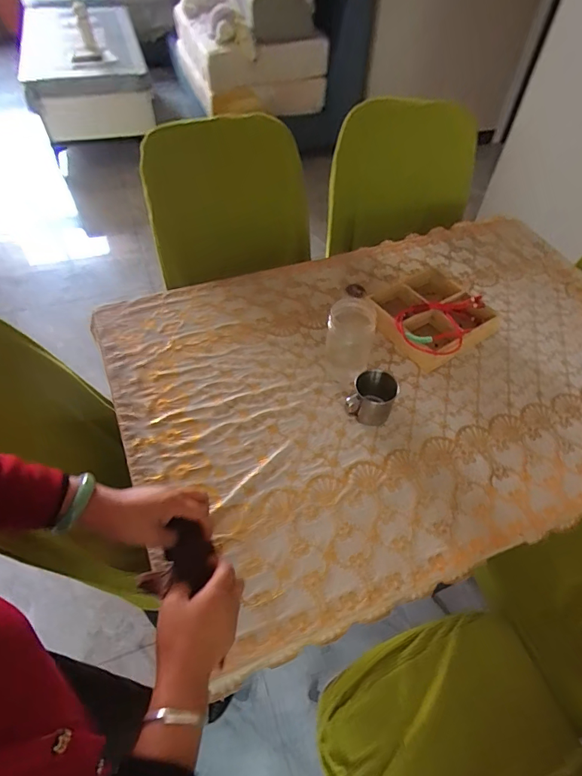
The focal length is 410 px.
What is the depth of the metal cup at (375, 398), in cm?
71.6
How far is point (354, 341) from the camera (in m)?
0.71
